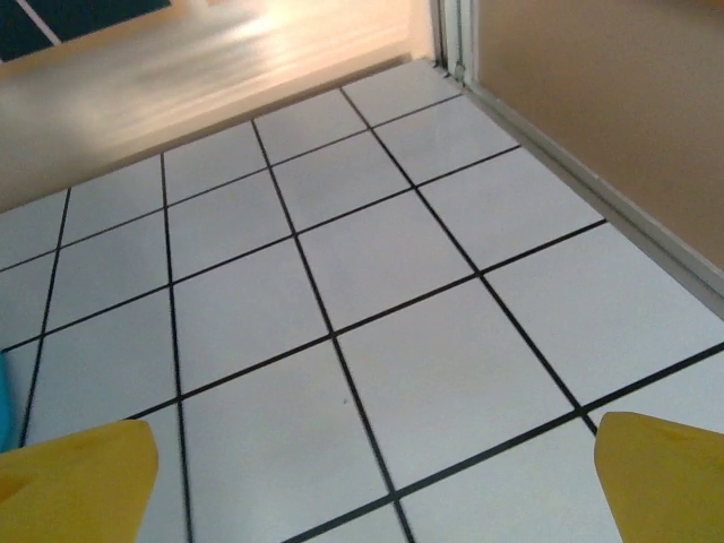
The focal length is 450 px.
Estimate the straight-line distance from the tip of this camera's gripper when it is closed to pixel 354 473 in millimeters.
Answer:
143

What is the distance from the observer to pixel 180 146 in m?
0.464

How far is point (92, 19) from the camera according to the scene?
0.398 meters

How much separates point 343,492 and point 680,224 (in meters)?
0.275

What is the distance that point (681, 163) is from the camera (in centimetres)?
29.2

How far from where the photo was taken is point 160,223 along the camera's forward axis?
0.386 m

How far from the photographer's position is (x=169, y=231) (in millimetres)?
376

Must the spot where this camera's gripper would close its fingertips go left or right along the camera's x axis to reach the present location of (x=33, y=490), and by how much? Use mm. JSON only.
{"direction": "left", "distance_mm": 51}

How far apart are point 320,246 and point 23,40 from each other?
1.091 ft

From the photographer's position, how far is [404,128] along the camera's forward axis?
15.99 inches

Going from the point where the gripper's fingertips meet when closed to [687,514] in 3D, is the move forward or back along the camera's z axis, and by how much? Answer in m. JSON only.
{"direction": "back", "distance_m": 0.025}

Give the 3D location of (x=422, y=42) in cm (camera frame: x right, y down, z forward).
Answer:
(7.0, -27.0, 51.4)

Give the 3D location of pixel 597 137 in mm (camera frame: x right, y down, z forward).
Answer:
(189, -111, 354)

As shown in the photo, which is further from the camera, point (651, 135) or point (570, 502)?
point (651, 135)

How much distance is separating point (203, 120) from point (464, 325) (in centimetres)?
37.9

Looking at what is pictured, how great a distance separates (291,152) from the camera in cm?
41.7

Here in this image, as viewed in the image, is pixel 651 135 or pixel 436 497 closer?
pixel 436 497

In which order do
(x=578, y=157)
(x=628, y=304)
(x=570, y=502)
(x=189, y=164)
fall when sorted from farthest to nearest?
(x=189, y=164) > (x=578, y=157) > (x=628, y=304) > (x=570, y=502)

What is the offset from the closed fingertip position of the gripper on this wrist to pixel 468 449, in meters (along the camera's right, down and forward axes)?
(0.050, 0.050, 0.124)

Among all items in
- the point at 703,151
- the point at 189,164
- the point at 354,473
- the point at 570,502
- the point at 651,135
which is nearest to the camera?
the point at 570,502

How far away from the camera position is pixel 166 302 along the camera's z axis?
0.322 meters

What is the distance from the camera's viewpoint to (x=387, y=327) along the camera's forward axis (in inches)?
10.71

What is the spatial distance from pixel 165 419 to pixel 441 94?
36.5cm

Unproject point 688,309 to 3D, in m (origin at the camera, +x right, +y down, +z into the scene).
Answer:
(0.179, 0.018, 0.242)

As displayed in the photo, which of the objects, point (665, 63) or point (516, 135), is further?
point (516, 135)

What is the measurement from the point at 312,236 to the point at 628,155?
243mm

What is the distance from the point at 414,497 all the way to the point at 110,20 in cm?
46.4
